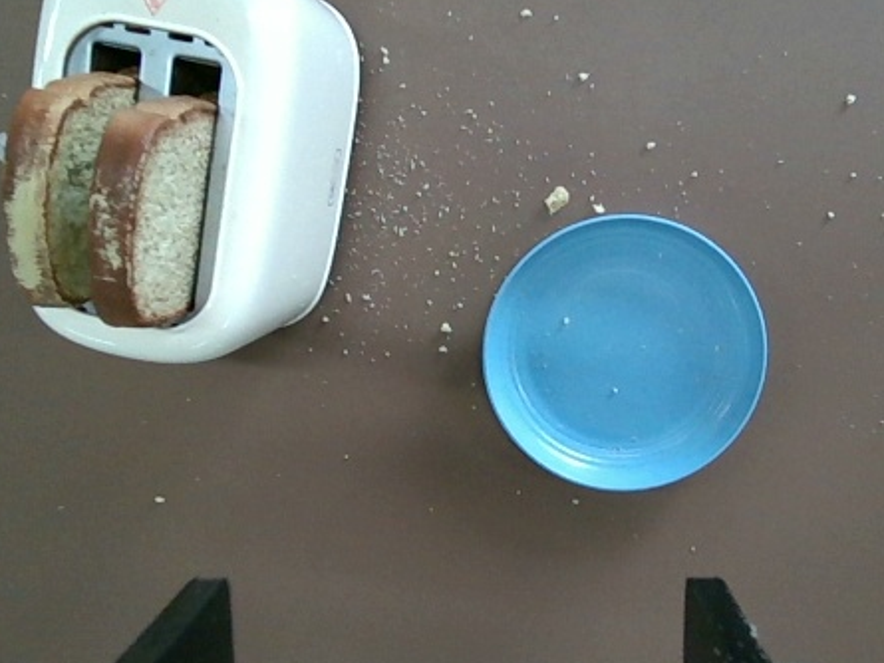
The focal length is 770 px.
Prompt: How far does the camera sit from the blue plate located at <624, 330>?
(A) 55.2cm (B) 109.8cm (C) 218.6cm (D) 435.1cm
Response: (A) 55.2cm

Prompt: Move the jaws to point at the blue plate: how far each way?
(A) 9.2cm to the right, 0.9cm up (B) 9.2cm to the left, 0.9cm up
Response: (A) 9.2cm to the right, 0.9cm up

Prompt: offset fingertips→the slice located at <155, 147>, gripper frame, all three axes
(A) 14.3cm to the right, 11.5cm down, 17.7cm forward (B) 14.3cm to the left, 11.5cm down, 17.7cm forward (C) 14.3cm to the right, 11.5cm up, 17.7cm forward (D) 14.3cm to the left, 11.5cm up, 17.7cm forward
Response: (D) 14.3cm to the left, 11.5cm up, 17.7cm forward

